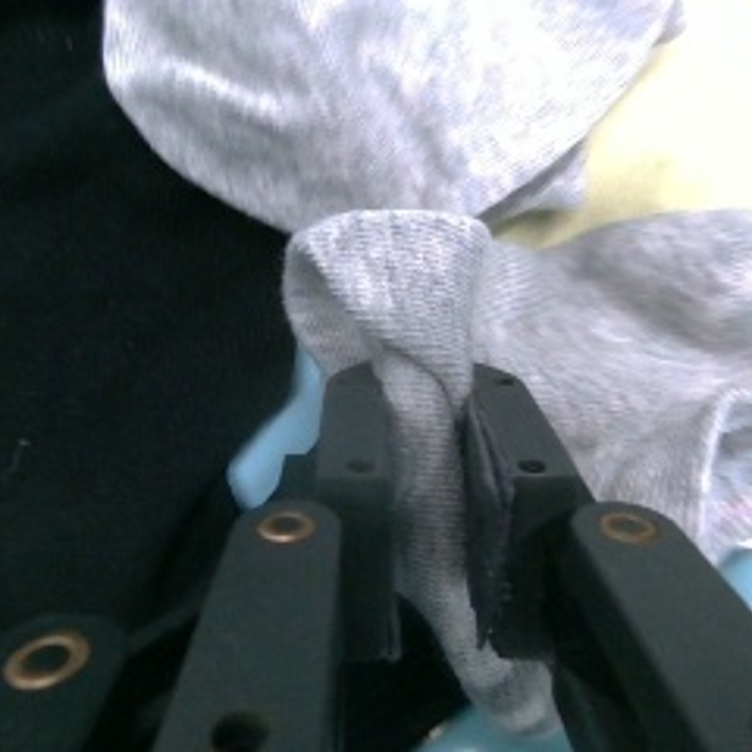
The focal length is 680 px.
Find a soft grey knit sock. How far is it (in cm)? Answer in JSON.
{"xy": [327, 108], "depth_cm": 10.6}
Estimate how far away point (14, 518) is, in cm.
12.4
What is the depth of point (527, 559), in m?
0.08
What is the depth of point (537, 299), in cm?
12.1
